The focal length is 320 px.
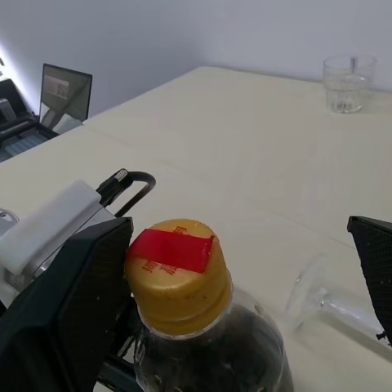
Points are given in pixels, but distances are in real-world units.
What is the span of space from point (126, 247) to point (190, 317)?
26mm

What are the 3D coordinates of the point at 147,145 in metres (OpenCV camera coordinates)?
(-0.084, -0.090, 0.576)

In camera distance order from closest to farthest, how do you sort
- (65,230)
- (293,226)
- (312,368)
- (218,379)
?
1. (218,379)
2. (65,230)
3. (312,368)
4. (293,226)

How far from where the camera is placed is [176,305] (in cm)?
8.5

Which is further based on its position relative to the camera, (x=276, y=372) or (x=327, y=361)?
(x=327, y=361)

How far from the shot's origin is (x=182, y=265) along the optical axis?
0.088 m

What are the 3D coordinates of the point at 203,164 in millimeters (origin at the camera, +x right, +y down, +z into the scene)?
(11, -48, 493)

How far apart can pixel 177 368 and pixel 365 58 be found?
584 mm

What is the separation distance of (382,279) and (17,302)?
0.280 feet

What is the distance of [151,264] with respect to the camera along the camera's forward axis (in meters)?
0.091

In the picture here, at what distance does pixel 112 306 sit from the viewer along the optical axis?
82 millimetres

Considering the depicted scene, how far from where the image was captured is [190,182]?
0.462m

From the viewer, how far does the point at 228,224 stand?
38.2cm

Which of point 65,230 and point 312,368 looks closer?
point 65,230

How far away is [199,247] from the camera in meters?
0.091

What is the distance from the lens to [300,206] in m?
0.381

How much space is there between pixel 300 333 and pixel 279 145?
0.300 m
